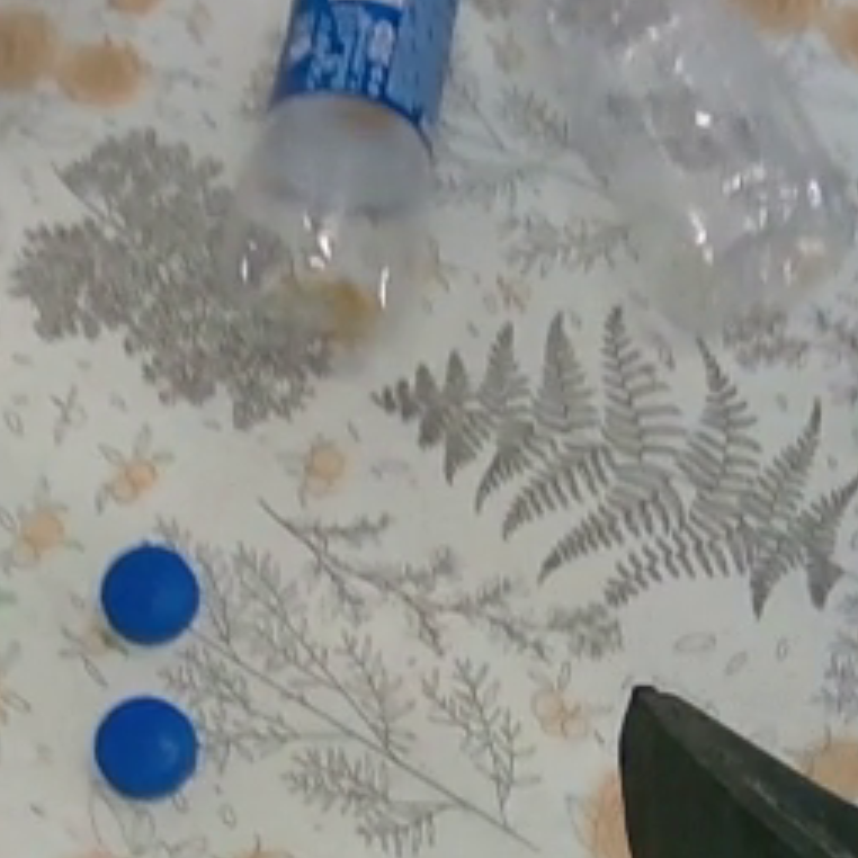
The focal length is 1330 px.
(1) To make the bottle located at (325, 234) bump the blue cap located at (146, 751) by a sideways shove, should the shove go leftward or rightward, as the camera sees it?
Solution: Leftward
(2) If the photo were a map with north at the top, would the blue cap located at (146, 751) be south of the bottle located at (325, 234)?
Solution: Yes
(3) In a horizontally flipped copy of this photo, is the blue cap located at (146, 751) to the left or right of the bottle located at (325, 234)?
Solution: Right
